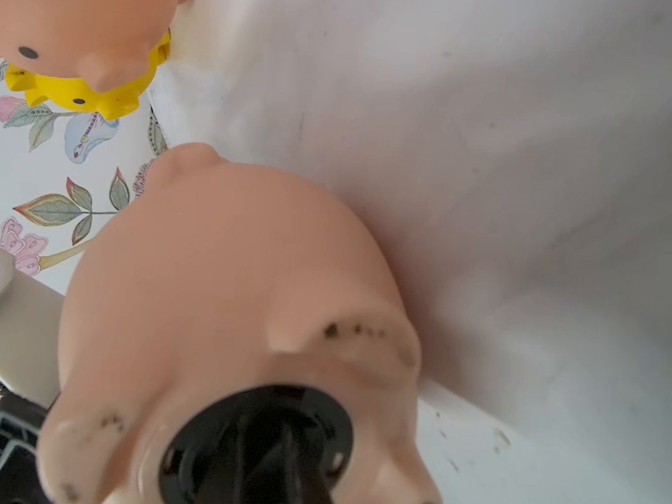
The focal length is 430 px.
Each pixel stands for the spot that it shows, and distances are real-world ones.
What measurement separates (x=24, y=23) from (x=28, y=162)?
19.92 inches

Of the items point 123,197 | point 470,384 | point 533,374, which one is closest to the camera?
point 533,374

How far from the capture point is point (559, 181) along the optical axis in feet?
0.251

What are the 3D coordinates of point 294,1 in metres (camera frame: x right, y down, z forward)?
(-0.012, -0.067, 0.117)

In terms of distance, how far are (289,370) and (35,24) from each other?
0.143m

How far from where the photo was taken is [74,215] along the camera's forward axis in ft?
1.802

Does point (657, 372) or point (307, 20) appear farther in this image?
point (307, 20)

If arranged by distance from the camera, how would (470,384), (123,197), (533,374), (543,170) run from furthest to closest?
(123,197)
(470,384)
(533,374)
(543,170)

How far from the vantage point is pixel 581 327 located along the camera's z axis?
8.7 cm

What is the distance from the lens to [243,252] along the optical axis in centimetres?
8.4

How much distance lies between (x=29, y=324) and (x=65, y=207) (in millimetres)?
451

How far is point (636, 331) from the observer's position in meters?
0.078

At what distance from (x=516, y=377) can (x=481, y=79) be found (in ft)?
0.210

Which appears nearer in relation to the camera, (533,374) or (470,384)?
(533,374)

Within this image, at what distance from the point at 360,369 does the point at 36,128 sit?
630mm

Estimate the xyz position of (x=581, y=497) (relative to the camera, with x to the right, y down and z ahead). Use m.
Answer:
(0.051, 0.049, 0.108)

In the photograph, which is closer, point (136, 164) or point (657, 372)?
point (657, 372)

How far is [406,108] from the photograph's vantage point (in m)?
0.098

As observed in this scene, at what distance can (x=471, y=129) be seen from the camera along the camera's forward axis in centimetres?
8.6

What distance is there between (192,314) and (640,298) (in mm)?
72

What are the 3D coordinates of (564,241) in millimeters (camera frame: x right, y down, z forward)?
(38, -2, 81)

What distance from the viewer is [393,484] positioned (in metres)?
0.100

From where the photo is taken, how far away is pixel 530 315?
0.096 m
